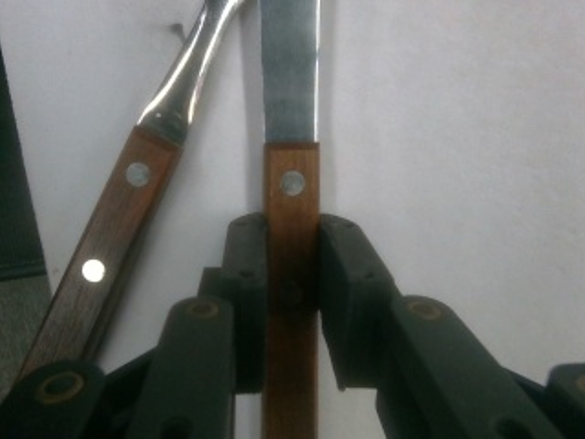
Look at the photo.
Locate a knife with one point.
(x=289, y=174)
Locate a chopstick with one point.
Not visible
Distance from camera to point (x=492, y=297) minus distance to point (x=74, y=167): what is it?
~2.3 cm
